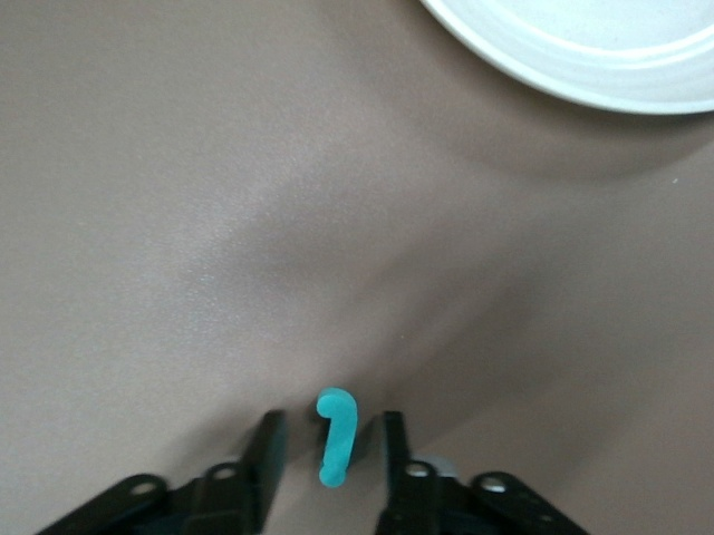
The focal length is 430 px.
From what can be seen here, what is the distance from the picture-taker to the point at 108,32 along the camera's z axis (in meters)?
0.149

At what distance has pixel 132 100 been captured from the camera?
15.0cm

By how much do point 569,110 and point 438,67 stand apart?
0.051 meters

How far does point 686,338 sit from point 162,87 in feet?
0.704

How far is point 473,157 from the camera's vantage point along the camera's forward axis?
157mm

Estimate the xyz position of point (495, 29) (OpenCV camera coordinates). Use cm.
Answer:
(4.6, -8.2, 14.5)

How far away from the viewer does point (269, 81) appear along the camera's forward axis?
5.99 inches

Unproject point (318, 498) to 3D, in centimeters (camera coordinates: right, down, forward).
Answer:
(-1.6, 8.4, 15.9)

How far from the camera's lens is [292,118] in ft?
0.502

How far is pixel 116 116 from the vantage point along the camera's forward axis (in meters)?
0.150

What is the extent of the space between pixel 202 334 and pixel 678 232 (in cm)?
18.1

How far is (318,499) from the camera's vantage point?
0.159 m

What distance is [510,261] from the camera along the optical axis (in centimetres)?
15.9

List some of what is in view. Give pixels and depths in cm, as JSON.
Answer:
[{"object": "cream-white plate", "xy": [579, 57], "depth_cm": 15.1}]

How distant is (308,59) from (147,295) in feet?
0.333
